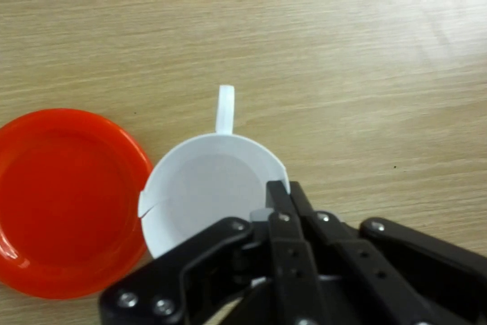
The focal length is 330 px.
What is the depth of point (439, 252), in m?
0.105
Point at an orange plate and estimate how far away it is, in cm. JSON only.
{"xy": [61, 168], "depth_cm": 24.4}
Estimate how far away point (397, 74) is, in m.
0.277
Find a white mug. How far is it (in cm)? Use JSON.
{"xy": [205, 186], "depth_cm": 18.4}
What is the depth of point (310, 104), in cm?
27.0
